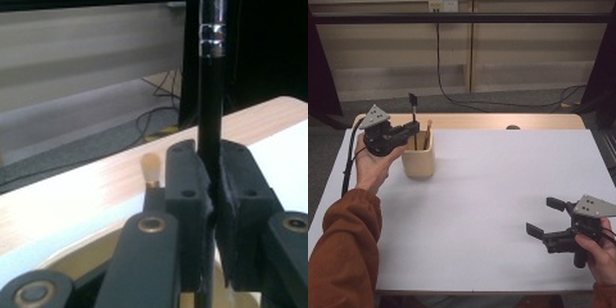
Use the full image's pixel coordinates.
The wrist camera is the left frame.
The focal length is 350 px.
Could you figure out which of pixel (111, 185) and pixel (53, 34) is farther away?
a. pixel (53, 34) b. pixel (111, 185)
a.
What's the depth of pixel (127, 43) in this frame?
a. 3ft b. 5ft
b.
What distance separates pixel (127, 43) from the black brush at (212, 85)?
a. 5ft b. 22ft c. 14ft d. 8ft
a.
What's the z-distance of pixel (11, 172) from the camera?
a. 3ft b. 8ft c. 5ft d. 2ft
c.
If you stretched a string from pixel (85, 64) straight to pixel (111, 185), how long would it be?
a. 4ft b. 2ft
a.
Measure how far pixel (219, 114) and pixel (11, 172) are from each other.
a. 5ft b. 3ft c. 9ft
a.
